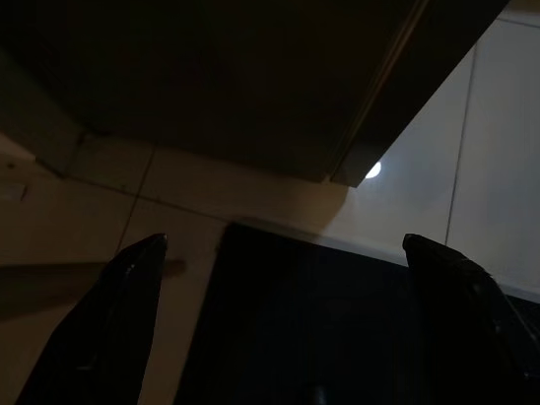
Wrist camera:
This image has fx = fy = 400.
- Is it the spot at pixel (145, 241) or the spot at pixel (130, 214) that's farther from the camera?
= spot at pixel (130, 214)
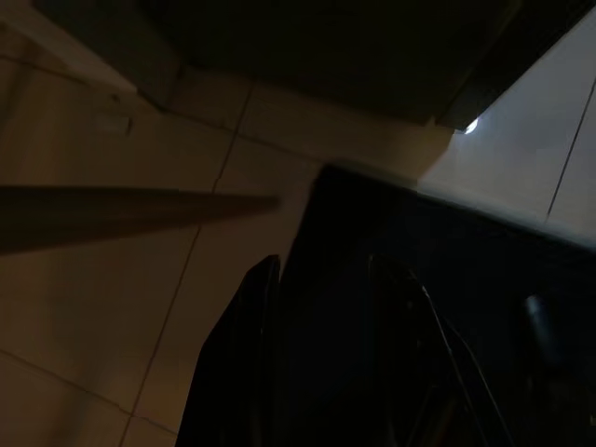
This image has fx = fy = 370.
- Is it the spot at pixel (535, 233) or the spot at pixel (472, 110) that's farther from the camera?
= spot at pixel (535, 233)
